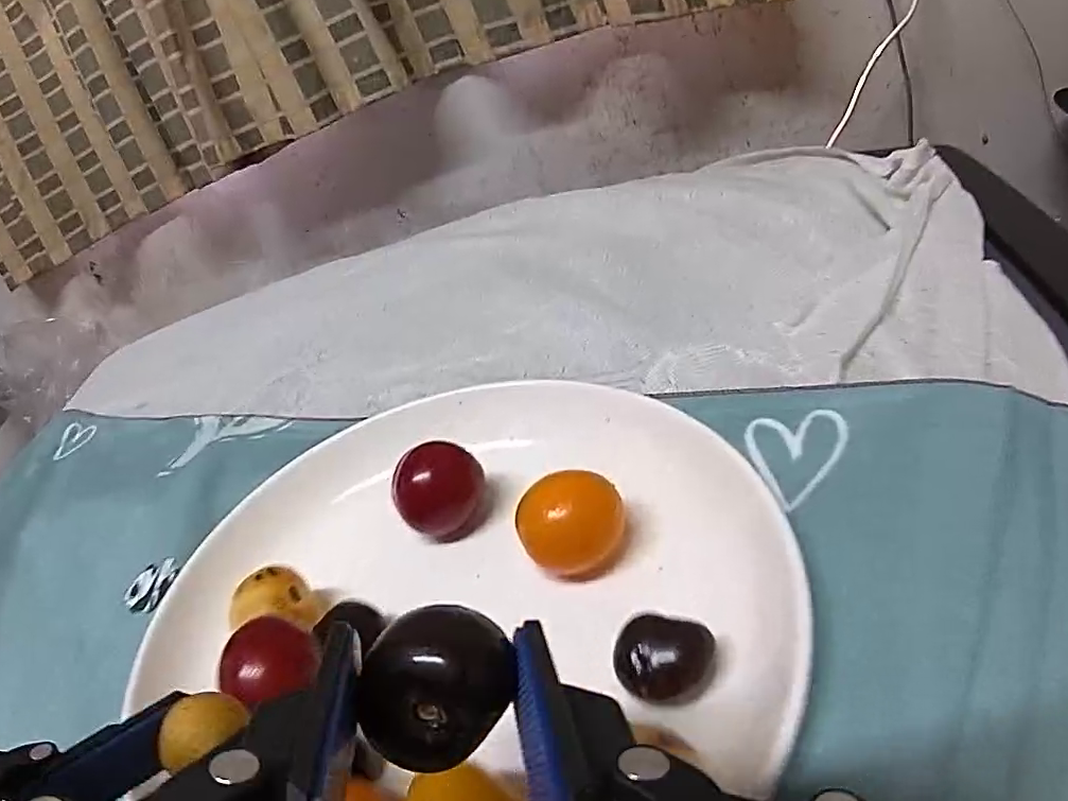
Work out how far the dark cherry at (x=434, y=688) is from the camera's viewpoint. roughly 11.1 cm
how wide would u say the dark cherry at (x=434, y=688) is roughly 2.6 cm
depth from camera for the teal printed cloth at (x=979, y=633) roughly 13.8 cm
